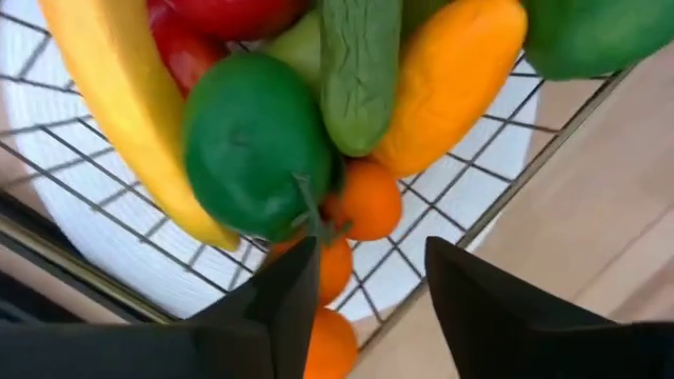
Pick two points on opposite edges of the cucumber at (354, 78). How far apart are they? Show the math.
True span: about 3.1 cm
Endpoints: (320, 78), (396, 78)
Span in pixels = 396 - 320 = 76 px
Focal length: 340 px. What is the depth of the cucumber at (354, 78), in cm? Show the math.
Distance from the camera = focal length * true span / span in pixels = 340 * 3.1 / 76 = 13.9 cm
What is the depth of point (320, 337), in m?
0.14
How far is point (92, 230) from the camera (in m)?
0.24
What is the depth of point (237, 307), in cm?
6.2
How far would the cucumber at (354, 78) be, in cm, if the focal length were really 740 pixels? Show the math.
Distance from the camera = focal length * true span / span in pixels = 740 * 3.1 / 76 = 30.2 cm
